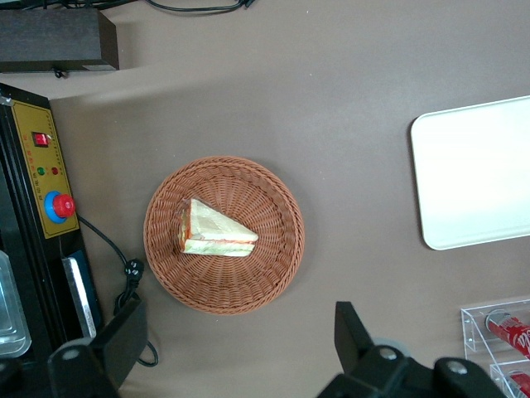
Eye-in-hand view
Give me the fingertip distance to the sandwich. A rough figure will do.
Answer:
Approximately 38 cm.
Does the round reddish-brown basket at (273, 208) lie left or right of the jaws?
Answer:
Right.
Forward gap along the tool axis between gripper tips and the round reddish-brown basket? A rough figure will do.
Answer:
Approximately 45 cm.
